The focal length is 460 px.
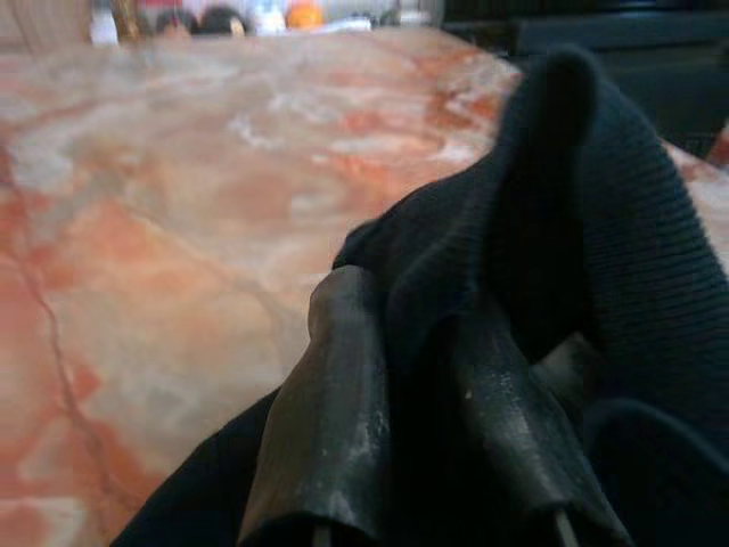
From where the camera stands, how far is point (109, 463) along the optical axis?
0.149m

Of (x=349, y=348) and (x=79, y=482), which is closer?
(x=349, y=348)

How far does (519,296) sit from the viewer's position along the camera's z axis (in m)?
0.078

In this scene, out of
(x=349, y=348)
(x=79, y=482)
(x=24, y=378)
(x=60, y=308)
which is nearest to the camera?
(x=349, y=348)

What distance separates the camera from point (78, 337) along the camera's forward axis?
0.189m

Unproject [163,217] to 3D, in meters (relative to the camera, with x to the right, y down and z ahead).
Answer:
(-0.118, -0.034, 0.261)

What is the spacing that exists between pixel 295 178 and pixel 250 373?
0.161 m

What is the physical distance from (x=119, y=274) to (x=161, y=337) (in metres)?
0.054

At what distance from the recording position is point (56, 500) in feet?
0.456

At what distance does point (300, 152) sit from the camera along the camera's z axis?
0.333 metres

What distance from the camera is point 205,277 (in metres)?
0.217

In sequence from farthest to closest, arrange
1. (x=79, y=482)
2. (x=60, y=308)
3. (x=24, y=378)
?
(x=60, y=308), (x=24, y=378), (x=79, y=482)

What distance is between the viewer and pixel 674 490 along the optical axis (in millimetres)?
63

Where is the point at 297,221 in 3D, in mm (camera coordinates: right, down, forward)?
(-39, -30, 257)

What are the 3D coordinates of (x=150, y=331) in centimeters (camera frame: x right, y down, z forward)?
(-9.2, 2.3, 19.2)

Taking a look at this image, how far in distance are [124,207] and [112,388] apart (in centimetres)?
13.8

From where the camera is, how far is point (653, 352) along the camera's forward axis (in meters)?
0.067

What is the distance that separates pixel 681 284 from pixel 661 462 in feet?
0.083

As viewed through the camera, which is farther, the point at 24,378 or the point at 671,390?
the point at 24,378

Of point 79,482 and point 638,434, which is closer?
point 638,434

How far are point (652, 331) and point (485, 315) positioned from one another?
0.024 metres

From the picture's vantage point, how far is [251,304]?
203 millimetres
